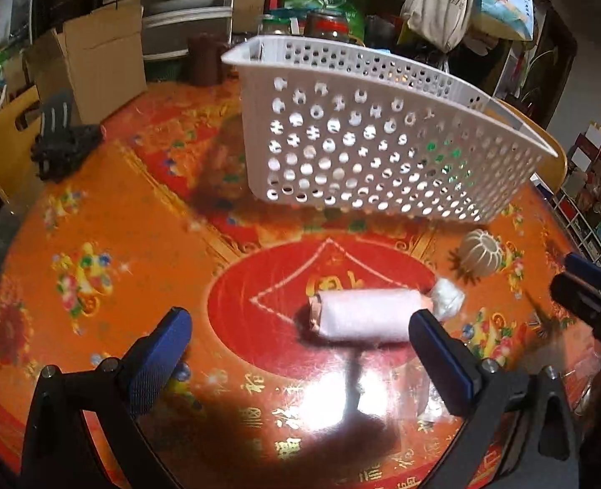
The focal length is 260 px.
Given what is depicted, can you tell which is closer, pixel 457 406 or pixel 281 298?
pixel 457 406

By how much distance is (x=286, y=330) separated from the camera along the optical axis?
0.155 meters

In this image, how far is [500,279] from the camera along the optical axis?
200mm

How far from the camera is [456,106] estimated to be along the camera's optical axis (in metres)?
0.121

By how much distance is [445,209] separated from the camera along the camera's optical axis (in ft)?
0.685

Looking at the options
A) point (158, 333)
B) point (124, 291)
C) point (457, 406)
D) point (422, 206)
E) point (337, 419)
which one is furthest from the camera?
point (422, 206)

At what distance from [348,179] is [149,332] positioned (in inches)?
6.84

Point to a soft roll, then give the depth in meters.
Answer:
(366,315), 0.136 meters

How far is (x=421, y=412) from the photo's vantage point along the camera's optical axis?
126mm

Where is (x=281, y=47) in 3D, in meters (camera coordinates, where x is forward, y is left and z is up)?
(0.246, 0.023, 0.238)

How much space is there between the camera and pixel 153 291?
15.7cm

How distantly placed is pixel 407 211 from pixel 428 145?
74 millimetres

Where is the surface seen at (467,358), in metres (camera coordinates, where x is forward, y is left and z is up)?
(0.068, -0.057, -0.040)

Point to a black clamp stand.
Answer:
(63, 137)

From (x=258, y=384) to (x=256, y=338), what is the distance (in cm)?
2.9

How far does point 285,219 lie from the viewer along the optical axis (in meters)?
0.214

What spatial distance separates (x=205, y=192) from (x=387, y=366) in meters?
0.206

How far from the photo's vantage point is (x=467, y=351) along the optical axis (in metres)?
0.072
